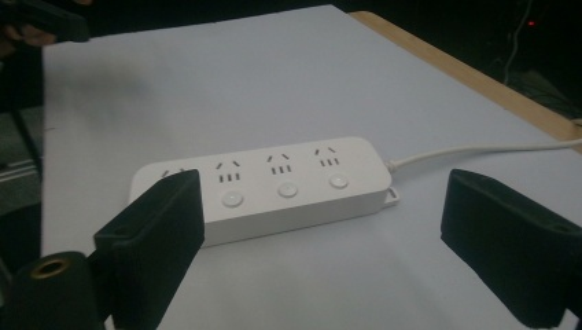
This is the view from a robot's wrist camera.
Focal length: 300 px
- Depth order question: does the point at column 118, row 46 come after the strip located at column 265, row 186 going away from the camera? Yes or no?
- yes
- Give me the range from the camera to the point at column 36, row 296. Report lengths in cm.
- 5.0 cm
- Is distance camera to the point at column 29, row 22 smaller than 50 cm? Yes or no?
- yes
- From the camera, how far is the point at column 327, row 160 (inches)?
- 10.2 in
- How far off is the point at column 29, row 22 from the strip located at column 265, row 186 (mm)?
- 242 mm
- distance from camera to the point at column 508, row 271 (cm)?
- 7.3 cm
